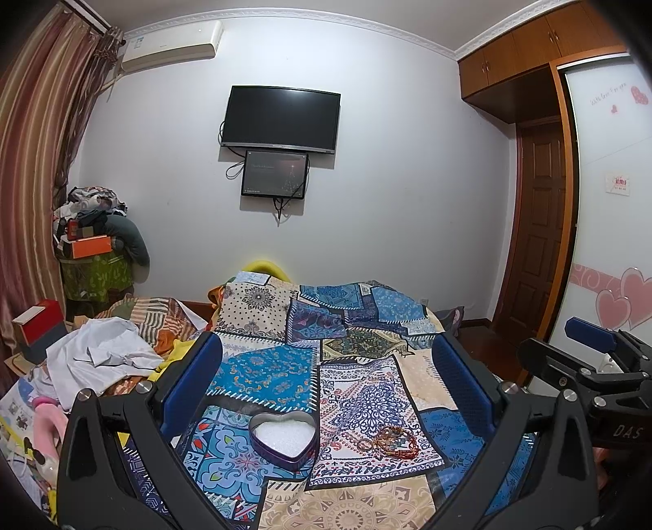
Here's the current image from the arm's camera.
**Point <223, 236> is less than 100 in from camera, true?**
Yes

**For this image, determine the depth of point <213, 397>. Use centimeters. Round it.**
36 cm from the camera.

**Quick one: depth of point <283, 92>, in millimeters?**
Its depth is about 1337 mm.

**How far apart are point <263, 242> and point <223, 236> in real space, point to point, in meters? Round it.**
Roughly 0.27 m in a straight line.

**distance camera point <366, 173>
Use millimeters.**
1615 mm or so.

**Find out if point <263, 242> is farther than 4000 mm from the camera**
No

